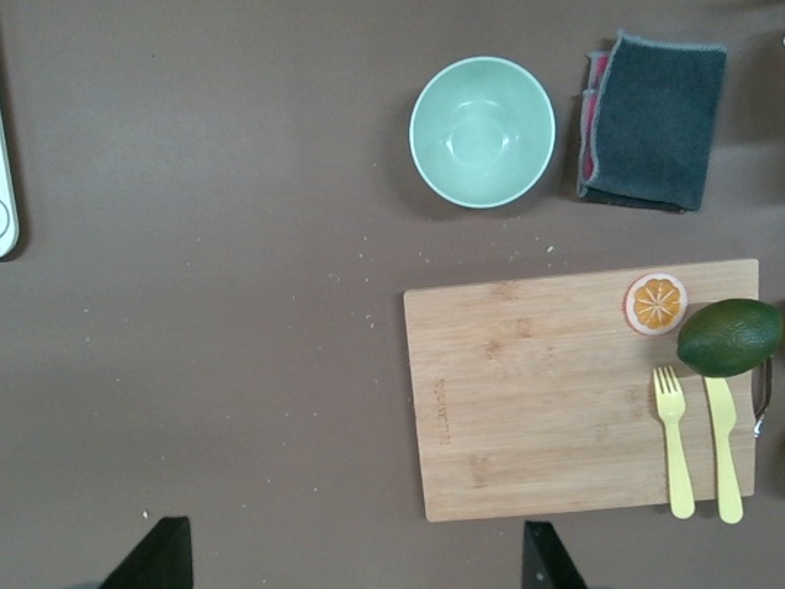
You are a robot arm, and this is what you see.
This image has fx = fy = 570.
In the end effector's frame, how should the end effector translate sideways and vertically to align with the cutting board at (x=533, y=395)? right 14.4 centimetres; down 4.9 centimetres
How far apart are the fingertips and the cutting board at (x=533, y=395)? 40.7 centimetres
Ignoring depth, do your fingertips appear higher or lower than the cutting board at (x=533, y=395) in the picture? lower
